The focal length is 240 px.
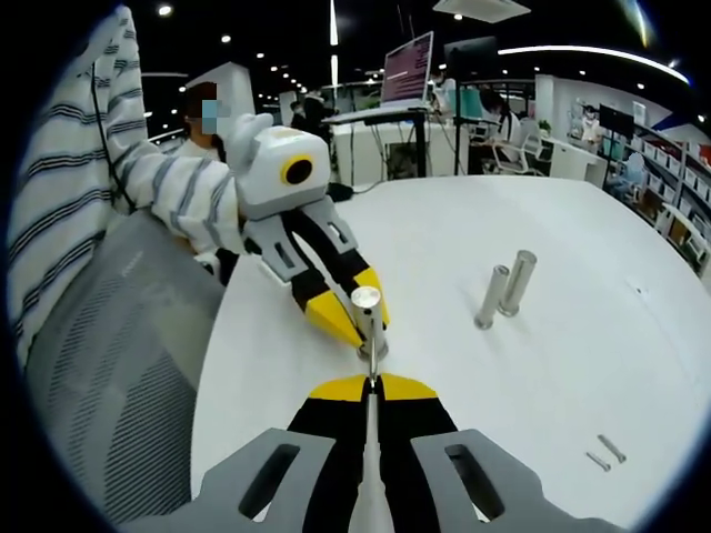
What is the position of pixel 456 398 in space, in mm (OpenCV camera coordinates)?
(66, 93, 149)

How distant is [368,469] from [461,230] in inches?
12.50

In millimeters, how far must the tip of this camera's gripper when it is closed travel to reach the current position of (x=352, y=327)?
46

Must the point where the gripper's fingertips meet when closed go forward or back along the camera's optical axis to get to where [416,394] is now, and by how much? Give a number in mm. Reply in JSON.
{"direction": "back", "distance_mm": 40}

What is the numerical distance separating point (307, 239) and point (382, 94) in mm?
808

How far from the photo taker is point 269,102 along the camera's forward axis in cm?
398.7

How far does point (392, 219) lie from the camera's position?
369 mm

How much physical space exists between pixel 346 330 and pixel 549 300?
0.728 feet

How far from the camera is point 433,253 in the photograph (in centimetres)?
28.9

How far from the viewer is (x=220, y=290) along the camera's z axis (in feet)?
0.892

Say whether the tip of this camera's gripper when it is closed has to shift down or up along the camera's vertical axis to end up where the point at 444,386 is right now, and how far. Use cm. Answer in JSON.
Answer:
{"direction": "down", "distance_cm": 2.5}

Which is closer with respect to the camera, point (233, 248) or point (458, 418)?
point (458, 418)

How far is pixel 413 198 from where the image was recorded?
43.3 cm

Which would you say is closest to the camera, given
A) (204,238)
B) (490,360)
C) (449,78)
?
(490,360)

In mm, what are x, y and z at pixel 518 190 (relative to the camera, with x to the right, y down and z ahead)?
(361, -195, 457)

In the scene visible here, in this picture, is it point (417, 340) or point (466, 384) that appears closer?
point (466, 384)

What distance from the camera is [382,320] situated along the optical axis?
0.163 m

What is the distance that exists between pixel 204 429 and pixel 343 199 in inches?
16.93

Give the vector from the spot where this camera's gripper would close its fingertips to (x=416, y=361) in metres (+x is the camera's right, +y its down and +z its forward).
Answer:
(0.036, 0.010, 0.053)

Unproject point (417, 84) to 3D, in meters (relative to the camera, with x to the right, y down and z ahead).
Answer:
(0.137, -0.508, 0.483)

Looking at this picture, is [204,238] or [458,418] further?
[204,238]

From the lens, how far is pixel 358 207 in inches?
16.50

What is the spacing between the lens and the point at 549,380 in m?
0.139

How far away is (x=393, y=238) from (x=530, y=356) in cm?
22.9

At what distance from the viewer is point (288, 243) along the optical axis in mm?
178

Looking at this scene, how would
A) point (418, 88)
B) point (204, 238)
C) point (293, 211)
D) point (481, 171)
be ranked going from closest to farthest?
point (293, 211)
point (204, 238)
point (418, 88)
point (481, 171)

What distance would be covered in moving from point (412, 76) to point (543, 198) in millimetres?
482
